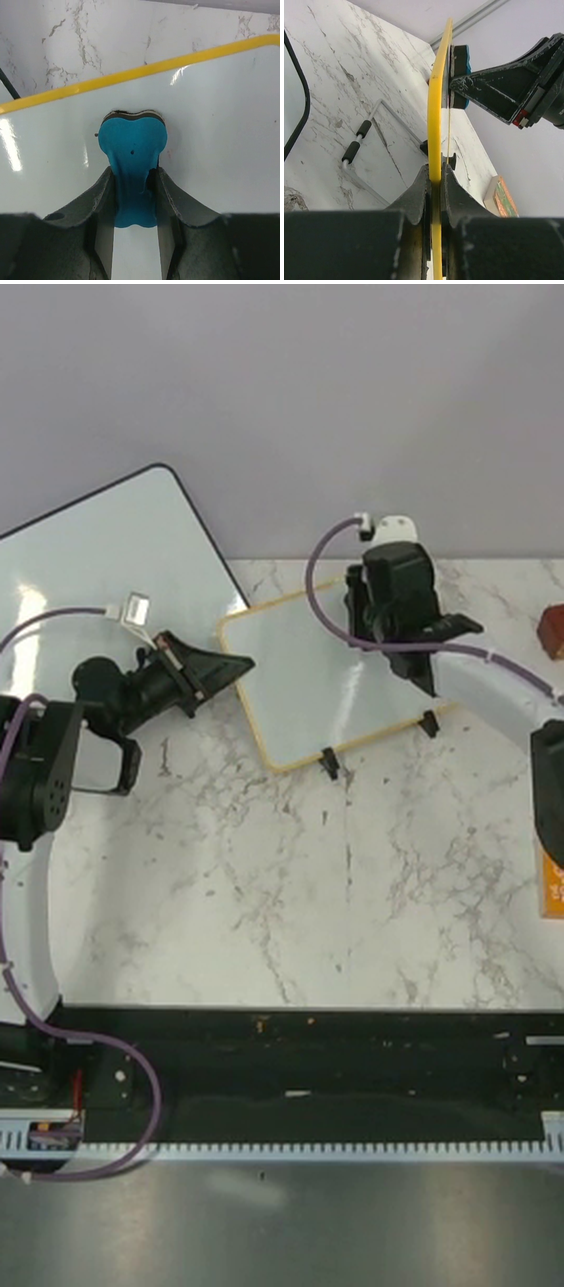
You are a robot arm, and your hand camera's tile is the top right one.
Input: Along the viewing direction, how far away is the whiteboard located at <435, 116>, in cm?
Output: It's about 10 cm away.
Input: How far is point <420, 147> from the whiteboard located at <435, 116>, in cm?
Output: Close to 29 cm.
Input: Need depth of point <542, 199> from the camera. (in cm)
Output: 80 cm from the camera.
Input: what is distance between point <546, 190> and point <421, 84>
(in cm)
Output: That's roughly 60 cm.
Input: Find the real distance, not the image one, between point <542, 199> and point <415, 137>. (in cm)
Output: Around 65 cm.
